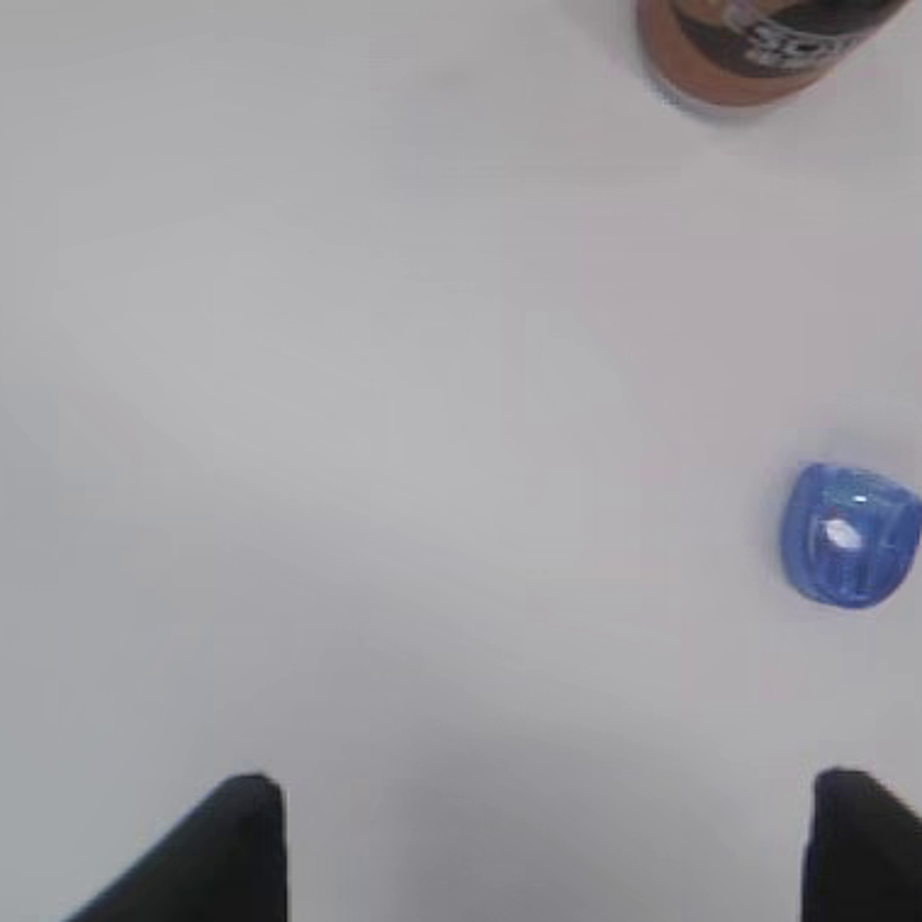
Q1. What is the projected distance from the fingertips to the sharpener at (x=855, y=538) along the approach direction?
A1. 221 mm

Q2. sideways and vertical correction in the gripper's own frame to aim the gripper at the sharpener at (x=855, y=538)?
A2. right: 90 mm and down: 49 mm

